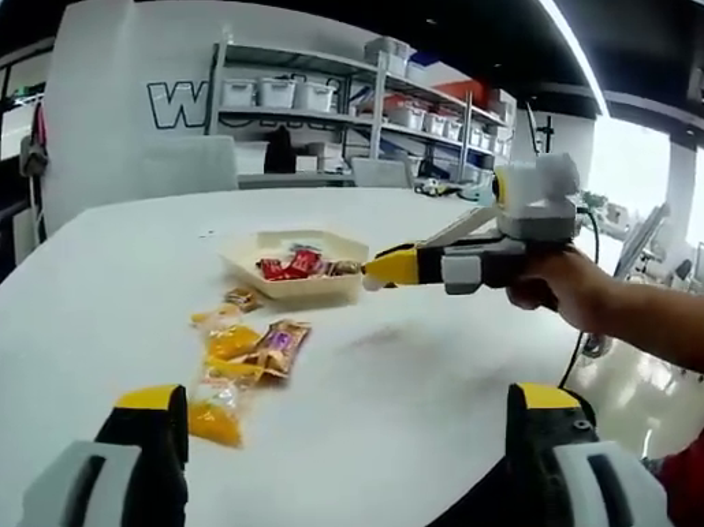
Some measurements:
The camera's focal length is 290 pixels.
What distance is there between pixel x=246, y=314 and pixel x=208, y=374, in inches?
approximately 4.6 inches

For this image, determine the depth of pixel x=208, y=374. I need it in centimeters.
approximately 19.1 centimeters

